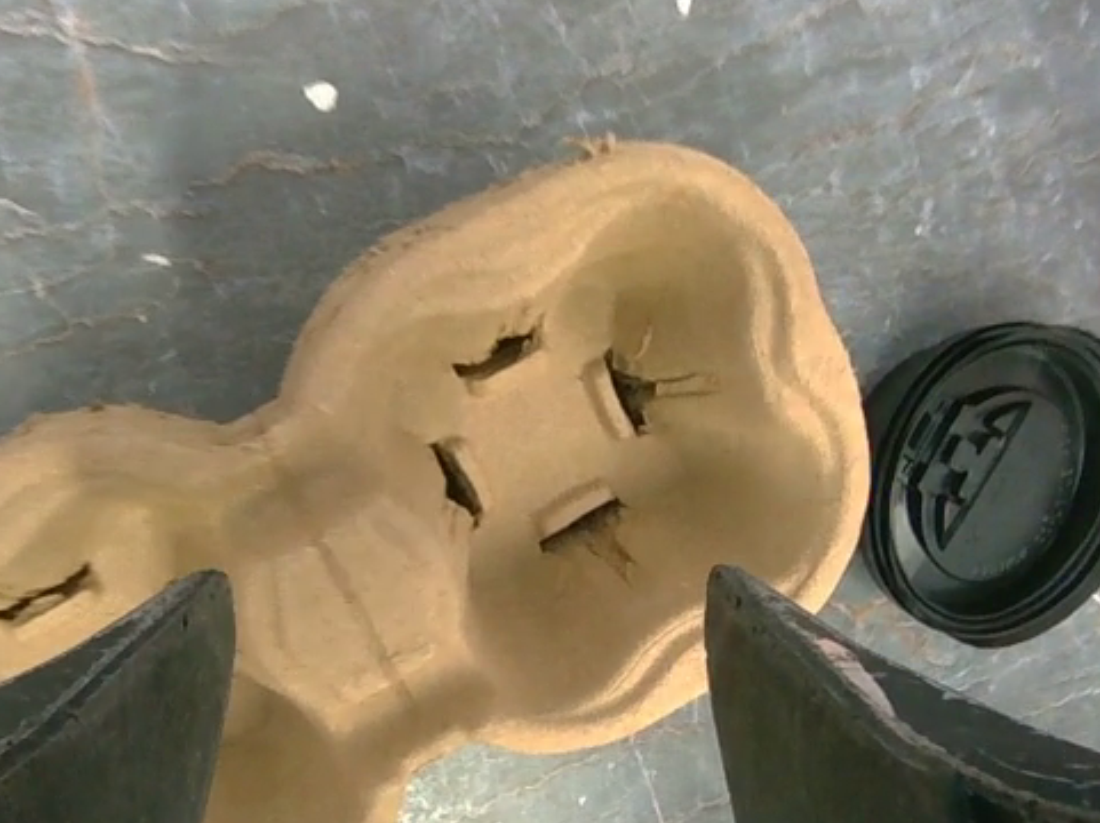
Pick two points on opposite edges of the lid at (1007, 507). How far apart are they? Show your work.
Actual size ≈ 9.4 cm
Edges: (1005, 644), (1011, 324)
Size in the image = √((1011 − 1005)² + (644 − 324)²) = 320 px
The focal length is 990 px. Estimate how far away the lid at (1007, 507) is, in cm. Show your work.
Distance from the camera = focal length × actual size / size in the image = 990 × 9.4 / 320 = 29.1 cm
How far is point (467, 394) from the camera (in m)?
0.21
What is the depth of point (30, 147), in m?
0.22
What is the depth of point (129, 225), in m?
0.23
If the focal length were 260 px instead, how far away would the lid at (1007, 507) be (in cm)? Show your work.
Distance from the camera = focal length × actual size / size in the image = 260 × 9.4 / 320 = 7.6 cm
